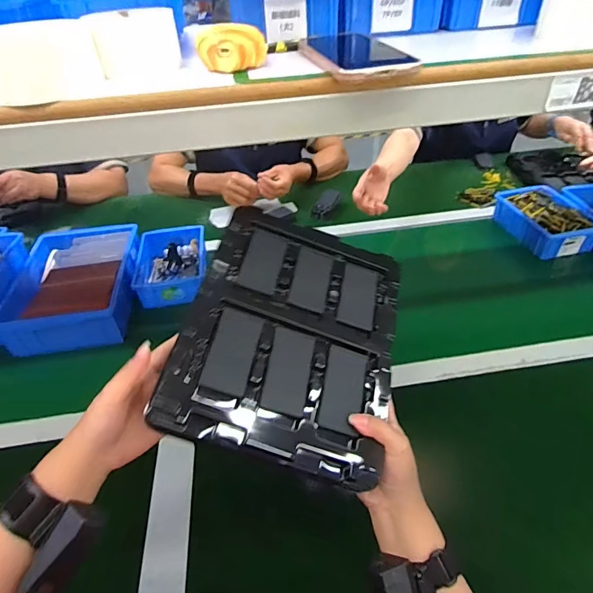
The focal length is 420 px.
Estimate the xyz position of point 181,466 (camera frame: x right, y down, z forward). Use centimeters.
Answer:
(-15.3, 22.7, 56.1)

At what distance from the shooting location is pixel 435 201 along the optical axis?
1.10m

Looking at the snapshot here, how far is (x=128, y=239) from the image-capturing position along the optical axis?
0.86 metres

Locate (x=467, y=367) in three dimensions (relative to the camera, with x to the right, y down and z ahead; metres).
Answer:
(0.274, 0.114, 0.675)

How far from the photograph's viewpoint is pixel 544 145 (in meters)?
1.32

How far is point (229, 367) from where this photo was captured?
0.40 m

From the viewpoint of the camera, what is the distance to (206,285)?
440 mm

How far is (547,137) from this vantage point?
1.33 m

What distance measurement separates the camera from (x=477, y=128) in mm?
1226

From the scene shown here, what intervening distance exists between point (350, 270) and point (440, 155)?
0.94 meters

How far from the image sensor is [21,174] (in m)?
1.03

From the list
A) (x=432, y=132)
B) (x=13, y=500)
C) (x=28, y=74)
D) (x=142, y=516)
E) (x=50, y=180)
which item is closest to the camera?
(x=13, y=500)

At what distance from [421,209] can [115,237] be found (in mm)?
734

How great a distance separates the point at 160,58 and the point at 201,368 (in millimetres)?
325

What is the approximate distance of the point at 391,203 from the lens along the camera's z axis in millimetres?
1071

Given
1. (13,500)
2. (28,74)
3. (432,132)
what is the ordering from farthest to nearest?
(432,132) → (28,74) → (13,500)

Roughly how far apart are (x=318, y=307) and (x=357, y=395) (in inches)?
4.10

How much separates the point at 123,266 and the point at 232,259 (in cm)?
43.0

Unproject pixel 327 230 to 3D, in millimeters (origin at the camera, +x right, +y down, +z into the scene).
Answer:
(75, -158, 1004)

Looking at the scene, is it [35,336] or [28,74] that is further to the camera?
[35,336]

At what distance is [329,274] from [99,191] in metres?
0.97

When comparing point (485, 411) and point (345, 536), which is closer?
point (345, 536)

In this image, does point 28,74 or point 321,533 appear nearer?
point 28,74
